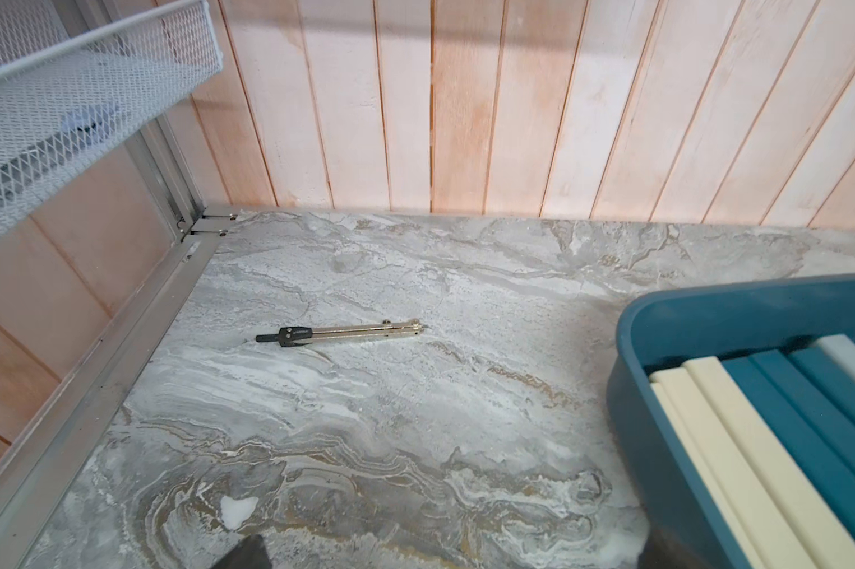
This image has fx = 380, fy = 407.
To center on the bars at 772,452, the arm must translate right.
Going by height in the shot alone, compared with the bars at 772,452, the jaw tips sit lower.
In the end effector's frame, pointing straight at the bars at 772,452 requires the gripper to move down.
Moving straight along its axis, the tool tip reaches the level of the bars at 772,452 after 10.3 centimeters.
